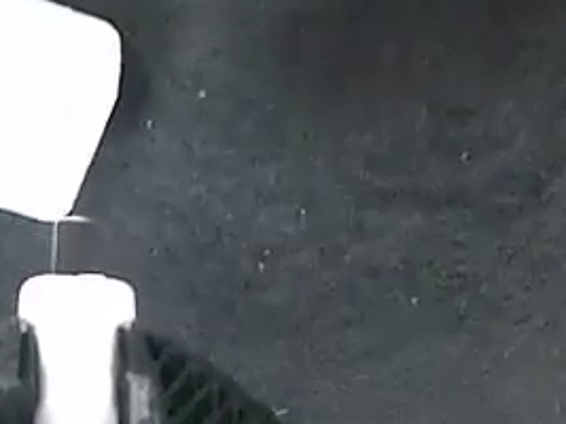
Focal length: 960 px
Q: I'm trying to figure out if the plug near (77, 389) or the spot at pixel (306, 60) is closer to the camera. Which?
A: plug near (77, 389)
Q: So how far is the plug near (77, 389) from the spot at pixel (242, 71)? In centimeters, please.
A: 6.5
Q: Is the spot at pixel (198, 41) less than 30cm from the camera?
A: Yes
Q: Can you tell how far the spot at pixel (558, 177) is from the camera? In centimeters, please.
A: 19.0
